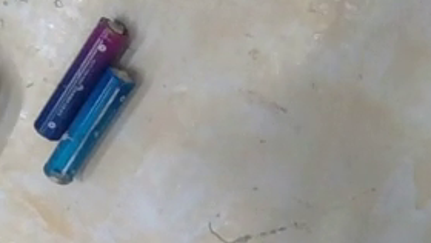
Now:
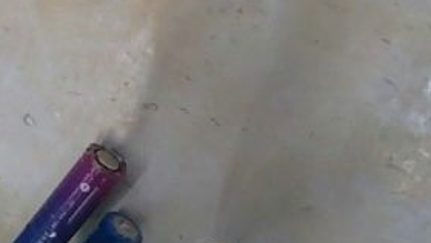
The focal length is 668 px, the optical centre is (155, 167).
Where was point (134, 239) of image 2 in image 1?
[129, 84]
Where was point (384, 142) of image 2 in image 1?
out of view
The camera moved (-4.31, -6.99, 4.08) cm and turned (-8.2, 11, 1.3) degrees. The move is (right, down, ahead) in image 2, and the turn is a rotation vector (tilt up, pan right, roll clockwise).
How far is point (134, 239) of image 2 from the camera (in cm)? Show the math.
Match in image 1: (129, 84)
Lens distortion: small
Corrected for the turn = (129, 84) rotated by (8.2, -11, -1.3) degrees = (-8, -17)
Parallax in y = -17 - 239 = -256 px
Pixels from centre = -17 - 167 = -184 px
Depth = (focal length * move down - pixels from centre * move ahead) / parallax = (668 * (-6.99) - (-184) * 4.08) / (-256) = (-4669.32 - (-750.72)) / (-256) = -3918.6 / (-256) = 15.3 cm
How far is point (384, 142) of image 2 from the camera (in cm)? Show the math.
Match in image 1: out of view, so can't triangulate
Depth ≈ 13.9 cm
